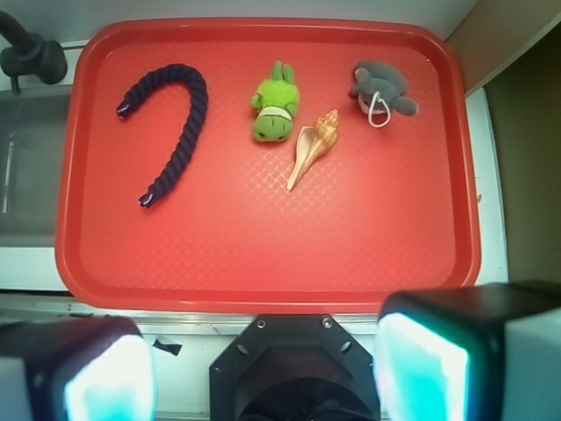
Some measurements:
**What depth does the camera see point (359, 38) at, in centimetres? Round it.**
34 centimetres

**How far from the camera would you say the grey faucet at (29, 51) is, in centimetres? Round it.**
28 centimetres

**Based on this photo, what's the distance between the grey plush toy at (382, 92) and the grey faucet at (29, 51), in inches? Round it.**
15 inches

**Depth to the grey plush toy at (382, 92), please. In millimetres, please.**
296 millimetres

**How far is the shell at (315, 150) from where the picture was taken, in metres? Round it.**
0.30 metres

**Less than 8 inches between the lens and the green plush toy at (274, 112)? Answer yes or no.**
no

